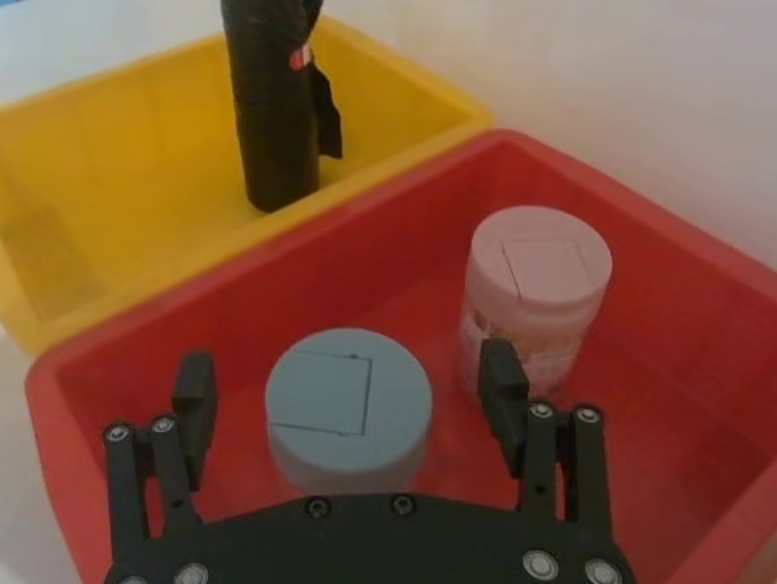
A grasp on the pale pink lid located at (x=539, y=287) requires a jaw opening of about 48 mm.
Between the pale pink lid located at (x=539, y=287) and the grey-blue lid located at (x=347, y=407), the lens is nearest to the grey-blue lid.
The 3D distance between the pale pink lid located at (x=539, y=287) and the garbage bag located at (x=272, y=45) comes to 160 mm.
